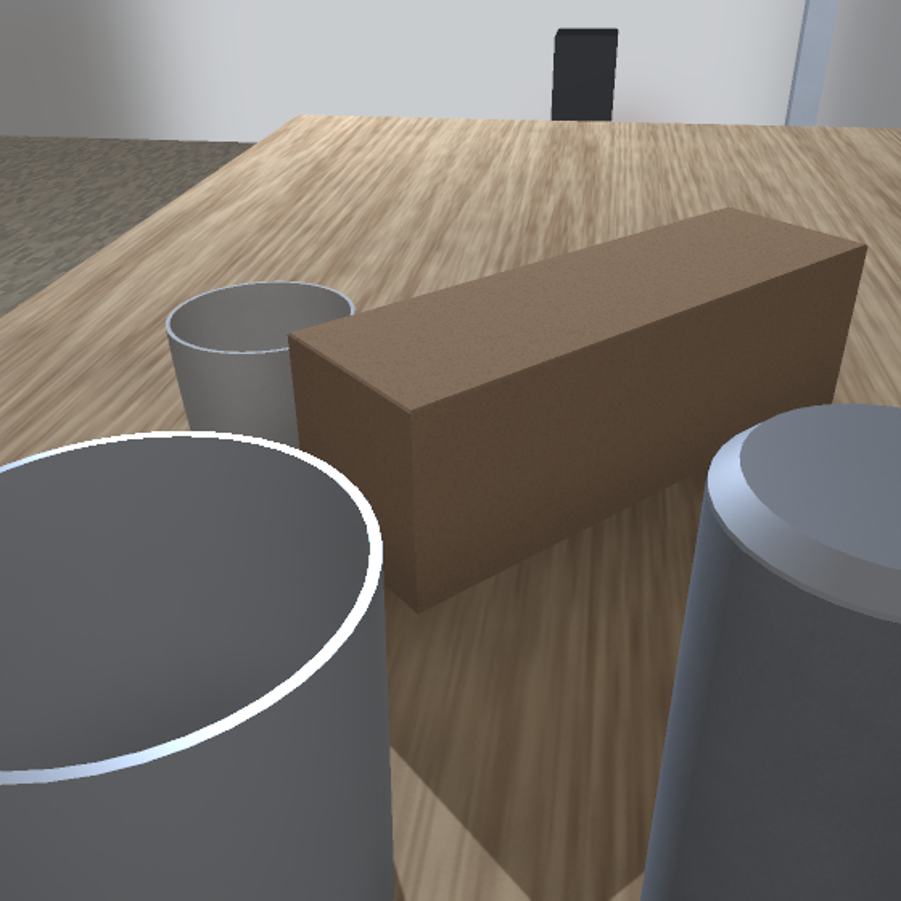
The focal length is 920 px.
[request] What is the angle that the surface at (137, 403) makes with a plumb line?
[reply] 90 degrees
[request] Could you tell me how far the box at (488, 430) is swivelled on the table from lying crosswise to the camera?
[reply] 38 degrees
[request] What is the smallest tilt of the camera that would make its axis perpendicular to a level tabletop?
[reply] 59 degrees
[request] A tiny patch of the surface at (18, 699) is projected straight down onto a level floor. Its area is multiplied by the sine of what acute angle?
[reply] 1 degree
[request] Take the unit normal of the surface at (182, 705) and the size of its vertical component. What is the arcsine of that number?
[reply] 1 degree
